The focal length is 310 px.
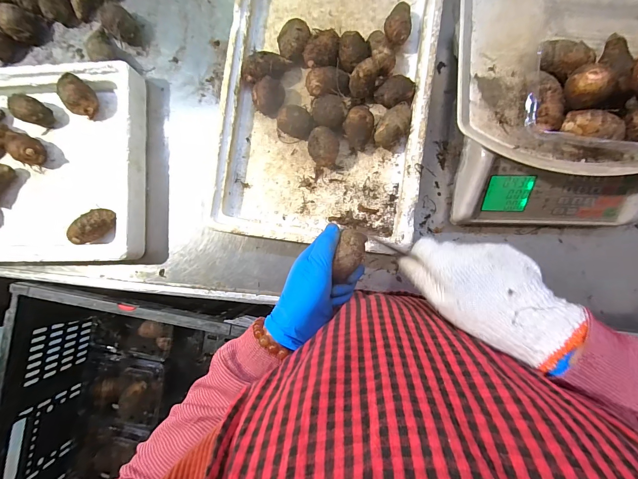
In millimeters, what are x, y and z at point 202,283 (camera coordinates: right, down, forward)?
(-186, 70, 488)

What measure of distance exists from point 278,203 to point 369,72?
22.1 cm

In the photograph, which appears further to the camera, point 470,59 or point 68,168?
point 68,168

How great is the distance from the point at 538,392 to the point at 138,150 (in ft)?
1.83

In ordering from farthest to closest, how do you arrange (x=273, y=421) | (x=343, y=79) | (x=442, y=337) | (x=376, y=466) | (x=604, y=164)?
(x=343, y=79), (x=604, y=164), (x=442, y=337), (x=273, y=421), (x=376, y=466)

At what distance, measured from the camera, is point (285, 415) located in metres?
0.18

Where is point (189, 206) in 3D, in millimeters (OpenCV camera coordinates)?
(-204, -53, 482)

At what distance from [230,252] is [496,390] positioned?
0.40 m

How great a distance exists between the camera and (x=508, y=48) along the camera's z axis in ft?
1.17

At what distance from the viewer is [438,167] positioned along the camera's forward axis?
0.48m

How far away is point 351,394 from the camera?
185mm

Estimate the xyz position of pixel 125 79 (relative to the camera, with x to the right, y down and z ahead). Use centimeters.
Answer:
(-29.2, -24.1, 46.2)

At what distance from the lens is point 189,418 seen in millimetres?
277

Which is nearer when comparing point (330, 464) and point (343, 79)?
point (330, 464)

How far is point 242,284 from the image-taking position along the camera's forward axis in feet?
1.59

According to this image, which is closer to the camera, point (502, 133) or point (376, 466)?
point (376, 466)

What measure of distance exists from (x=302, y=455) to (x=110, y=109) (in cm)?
56.2

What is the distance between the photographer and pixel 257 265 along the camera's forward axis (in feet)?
1.58

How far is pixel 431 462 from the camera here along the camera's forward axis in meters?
0.14

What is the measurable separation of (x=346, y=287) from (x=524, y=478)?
0.679 feet

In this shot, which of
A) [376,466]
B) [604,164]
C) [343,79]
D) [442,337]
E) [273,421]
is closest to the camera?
[376,466]

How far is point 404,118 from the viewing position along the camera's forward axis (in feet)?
1.41

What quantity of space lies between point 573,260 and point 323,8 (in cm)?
54.5
